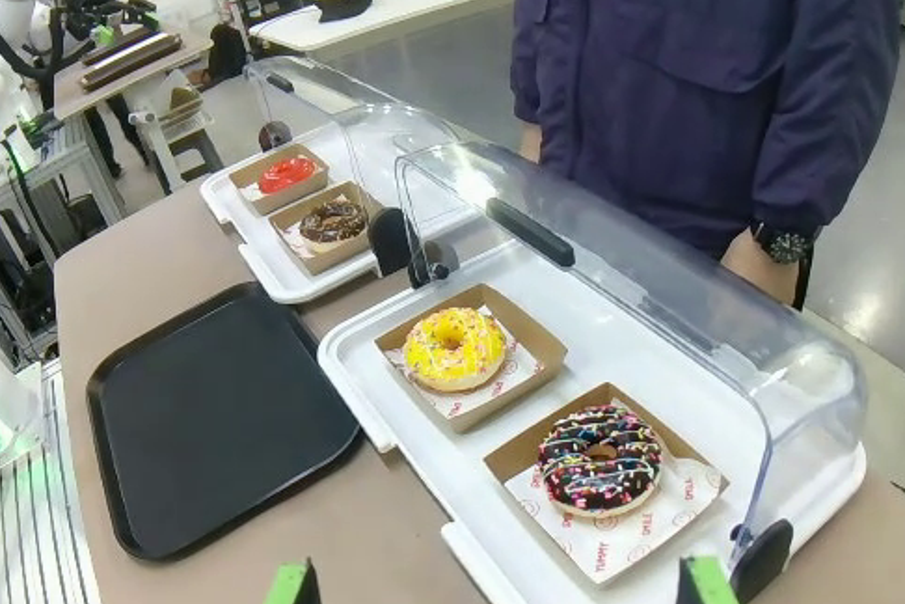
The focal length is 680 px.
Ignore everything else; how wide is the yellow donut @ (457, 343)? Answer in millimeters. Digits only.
89

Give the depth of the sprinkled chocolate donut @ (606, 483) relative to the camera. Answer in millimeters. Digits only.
451

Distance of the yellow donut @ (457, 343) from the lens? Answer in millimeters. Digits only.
603

